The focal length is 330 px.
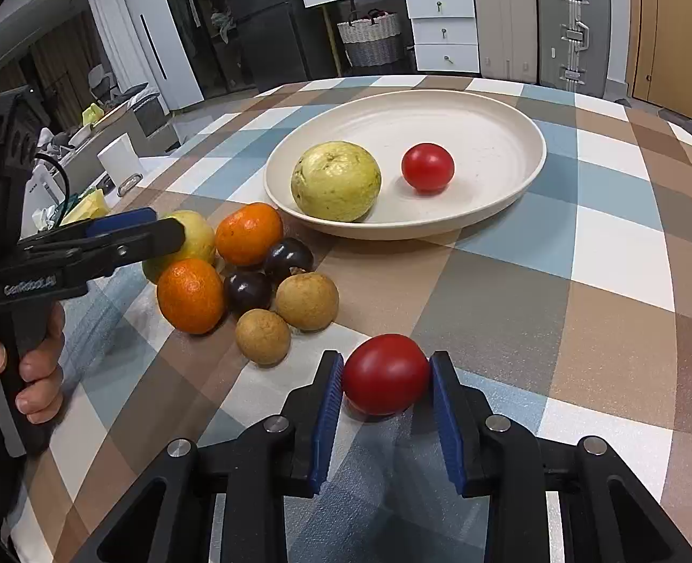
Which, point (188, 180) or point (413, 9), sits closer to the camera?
point (188, 180)

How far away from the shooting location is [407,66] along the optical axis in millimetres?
1583

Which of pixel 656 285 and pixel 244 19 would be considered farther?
pixel 244 19

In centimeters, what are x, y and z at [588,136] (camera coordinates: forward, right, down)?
(21.1, 21.0, -13.1)

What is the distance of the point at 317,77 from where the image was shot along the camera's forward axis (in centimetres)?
180.2

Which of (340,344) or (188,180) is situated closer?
(340,344)

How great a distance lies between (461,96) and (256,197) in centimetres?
19.6

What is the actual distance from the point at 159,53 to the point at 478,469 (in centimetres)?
358.5

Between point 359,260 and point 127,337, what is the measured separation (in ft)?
0.558

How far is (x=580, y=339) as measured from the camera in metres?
0.116

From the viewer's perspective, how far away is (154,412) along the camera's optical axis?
5.84 inches

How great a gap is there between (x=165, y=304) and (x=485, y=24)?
1705mm

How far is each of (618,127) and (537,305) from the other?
0.841ft

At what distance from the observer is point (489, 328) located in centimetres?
13.4

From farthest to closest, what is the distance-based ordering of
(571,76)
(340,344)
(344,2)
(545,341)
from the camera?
(344,2)
(571,76)
(340,344)
(545,341)

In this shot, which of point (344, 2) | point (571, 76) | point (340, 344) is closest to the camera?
point (340, 344)

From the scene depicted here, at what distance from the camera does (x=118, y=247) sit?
143 mm

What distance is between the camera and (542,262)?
0.147 metres

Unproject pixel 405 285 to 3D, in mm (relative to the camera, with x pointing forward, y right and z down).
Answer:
(161, 29, 2)

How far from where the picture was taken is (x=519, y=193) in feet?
0.489

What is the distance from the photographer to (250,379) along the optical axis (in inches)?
5.84

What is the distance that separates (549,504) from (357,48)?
1981 mm

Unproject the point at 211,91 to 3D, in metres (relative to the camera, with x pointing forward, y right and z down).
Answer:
(2.396, -1.243, -1.660)
